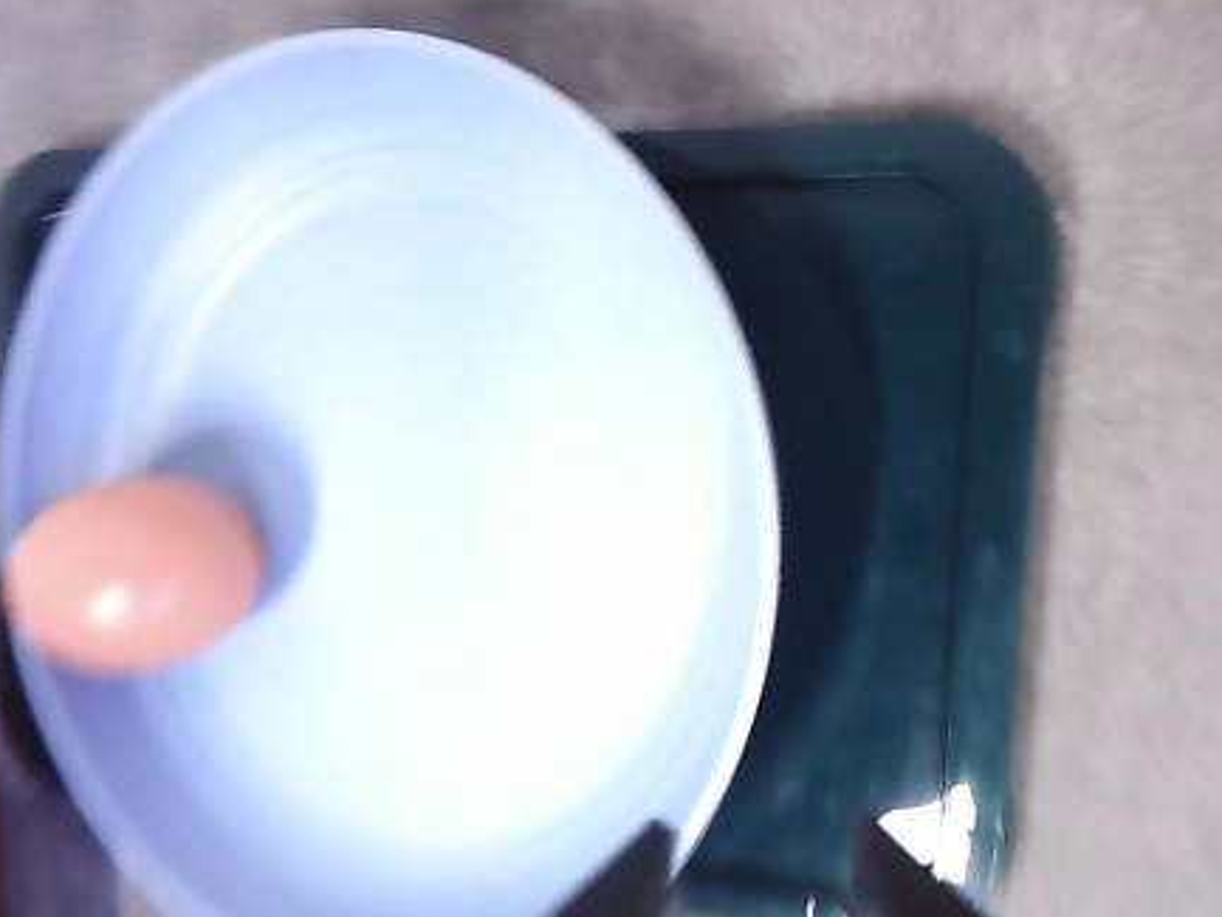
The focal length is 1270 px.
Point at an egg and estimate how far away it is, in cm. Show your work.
Location: (134, 571)
Edge pixels: (110, 484), (156, 668)
Span in pixels = √((156 − 110)² + (668 − 484)²) = 190 px
Real span ≈ 4.1 cm
Distance from the camera = focal length × real span / span in pixels = 1270 × 4.1 / 190 = 27.4 cm
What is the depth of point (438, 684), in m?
0.287
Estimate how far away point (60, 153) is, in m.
0.315
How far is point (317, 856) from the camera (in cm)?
29.6
